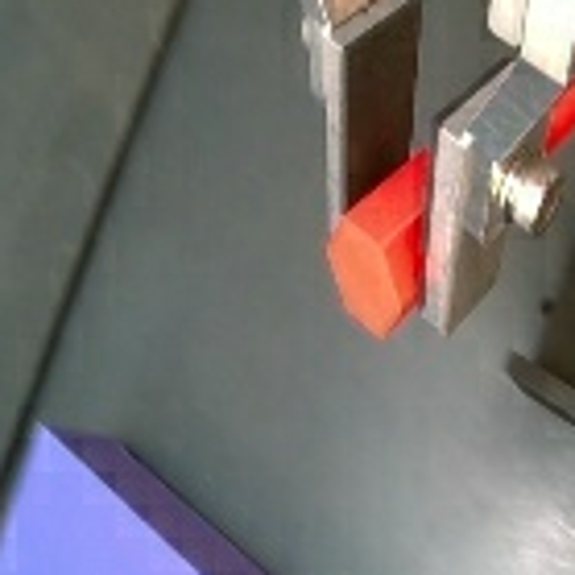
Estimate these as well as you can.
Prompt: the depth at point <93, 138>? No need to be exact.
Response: 42 cm

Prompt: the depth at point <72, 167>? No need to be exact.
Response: 42 cm

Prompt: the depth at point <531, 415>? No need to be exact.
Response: 28 cm

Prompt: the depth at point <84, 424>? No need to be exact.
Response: 41 cm

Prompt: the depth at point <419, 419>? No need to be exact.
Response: 31 cm

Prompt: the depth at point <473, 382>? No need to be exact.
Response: 30 cm

